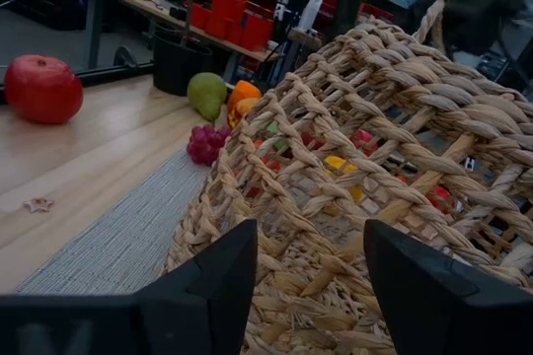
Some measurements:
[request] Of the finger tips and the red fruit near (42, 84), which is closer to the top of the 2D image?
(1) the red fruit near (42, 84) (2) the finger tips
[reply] 1
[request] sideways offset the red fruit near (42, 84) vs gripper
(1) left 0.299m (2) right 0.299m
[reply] 1
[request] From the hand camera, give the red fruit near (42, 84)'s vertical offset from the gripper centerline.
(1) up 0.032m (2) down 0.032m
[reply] 1
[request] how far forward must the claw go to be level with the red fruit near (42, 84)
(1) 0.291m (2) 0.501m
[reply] 1
